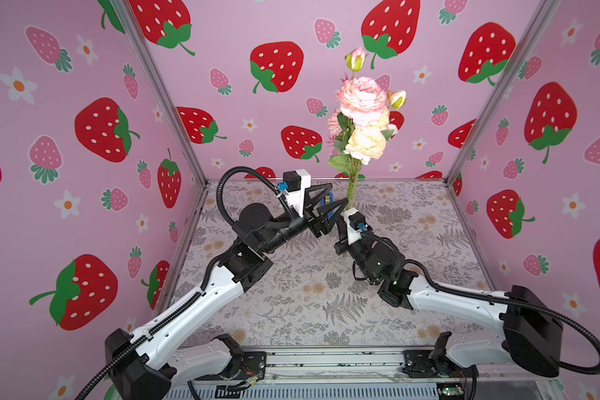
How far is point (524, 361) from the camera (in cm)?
44.1
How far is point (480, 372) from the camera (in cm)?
73.7
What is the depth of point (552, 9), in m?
0.73
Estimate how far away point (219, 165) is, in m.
1.20
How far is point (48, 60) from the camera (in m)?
0.54
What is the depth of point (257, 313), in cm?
85.4
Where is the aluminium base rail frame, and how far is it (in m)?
(254, 374), 0.718 m
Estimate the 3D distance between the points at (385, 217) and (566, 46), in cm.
73.1
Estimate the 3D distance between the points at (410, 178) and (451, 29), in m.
0.64
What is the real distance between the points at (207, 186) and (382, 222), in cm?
82.0
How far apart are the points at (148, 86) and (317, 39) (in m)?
0.58
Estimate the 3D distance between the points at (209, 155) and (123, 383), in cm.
92.3
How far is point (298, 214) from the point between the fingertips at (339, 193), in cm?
10.9
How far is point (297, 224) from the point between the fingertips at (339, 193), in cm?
12.0
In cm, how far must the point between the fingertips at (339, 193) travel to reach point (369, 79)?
24.2
